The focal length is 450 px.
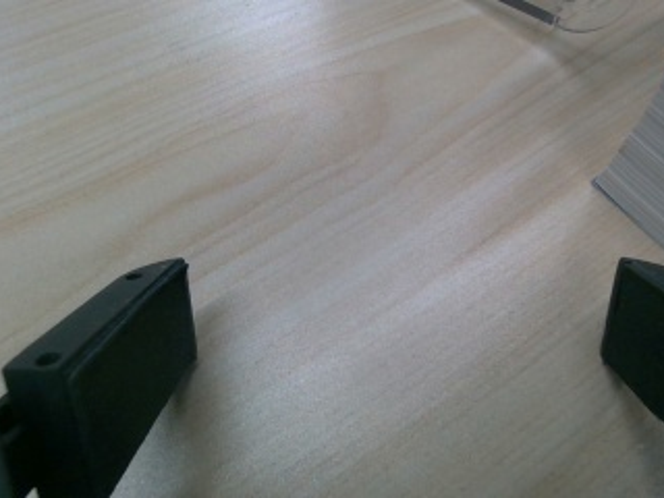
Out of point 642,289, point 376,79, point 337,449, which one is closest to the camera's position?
point 642,289

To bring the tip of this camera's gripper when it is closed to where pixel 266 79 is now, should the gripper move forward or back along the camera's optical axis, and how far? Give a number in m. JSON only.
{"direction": "forward", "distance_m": 0.027}

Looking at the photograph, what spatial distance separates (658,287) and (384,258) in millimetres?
57

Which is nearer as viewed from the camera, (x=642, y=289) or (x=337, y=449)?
(x=642, y=289)

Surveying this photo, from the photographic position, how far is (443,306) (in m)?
0.10

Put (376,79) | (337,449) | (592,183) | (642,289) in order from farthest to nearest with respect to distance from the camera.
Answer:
(376,79) > (592,183) > (337,449) > (642,289)

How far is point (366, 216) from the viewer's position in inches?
4.55

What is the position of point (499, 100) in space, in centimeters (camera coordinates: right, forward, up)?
(5.0, 13.3, 4.4)

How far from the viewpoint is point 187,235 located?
11.6cm

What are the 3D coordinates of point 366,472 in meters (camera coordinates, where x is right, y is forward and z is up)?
(0.007, 0.089, -0.044)

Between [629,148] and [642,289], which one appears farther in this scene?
[629,148]

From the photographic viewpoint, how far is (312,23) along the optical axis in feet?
0.50

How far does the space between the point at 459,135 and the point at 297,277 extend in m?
0.06

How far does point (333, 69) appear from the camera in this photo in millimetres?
141

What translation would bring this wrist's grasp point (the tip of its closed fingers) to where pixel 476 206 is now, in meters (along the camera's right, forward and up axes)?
(0.023, 0.003, 0.019)

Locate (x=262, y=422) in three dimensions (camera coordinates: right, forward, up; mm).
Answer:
(-14, 94, -36)

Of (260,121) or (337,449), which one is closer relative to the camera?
(337,449)

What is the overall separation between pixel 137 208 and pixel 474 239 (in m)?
0.09

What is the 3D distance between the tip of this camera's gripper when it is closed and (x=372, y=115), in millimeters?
51

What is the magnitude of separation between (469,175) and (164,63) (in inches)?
4.00

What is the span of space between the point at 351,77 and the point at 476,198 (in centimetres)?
5.5

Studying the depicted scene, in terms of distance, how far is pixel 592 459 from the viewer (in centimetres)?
8.7

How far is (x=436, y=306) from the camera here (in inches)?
4.08

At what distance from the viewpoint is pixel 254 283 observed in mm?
109

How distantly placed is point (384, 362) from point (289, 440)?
0.03 m

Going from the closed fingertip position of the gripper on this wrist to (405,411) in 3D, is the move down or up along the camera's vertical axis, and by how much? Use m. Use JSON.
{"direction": "down", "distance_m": 0.027}

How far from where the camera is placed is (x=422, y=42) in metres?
0.15
